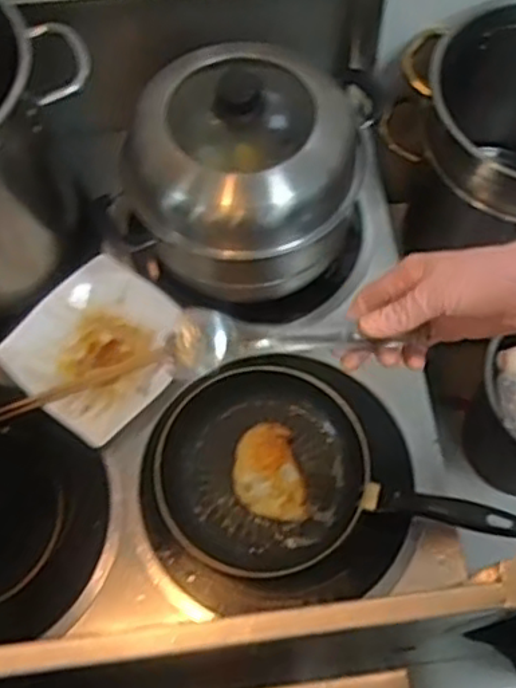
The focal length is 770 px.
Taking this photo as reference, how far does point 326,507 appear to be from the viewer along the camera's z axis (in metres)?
0.897

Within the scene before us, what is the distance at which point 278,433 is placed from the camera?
92.8 cm

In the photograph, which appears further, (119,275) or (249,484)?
(119,275)

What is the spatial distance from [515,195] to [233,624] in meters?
0.622

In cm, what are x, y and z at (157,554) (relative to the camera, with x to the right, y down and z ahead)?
(-11.4, 24.0, 88.8)

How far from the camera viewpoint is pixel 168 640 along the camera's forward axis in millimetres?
615

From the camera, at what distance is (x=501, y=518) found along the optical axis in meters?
0.823

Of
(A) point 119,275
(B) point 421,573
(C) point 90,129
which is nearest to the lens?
(B) point 421,573

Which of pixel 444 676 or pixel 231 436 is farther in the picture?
pixel 444 676

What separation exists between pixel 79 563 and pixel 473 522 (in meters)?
0.457

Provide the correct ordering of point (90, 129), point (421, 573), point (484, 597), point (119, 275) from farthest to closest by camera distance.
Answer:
point (90, 129)
point (119, 275)
point (421, 573)
point (484, 597)

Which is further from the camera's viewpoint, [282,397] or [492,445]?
[492,445]

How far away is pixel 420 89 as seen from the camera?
1.007 metres

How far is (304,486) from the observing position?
0.906 metres

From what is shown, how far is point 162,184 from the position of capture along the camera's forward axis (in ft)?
2.869

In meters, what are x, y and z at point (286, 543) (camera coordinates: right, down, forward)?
(0.033, 0.229, 0.886)

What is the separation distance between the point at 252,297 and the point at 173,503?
0.273 metres

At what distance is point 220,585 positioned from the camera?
876 mm

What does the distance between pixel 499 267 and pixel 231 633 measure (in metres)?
0.361

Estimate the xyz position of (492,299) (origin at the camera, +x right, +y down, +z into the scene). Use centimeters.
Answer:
(14.3, -2.7, 46.0)

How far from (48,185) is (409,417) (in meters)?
0.542

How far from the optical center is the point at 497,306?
0.463 meters

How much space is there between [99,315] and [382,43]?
54.9 cm
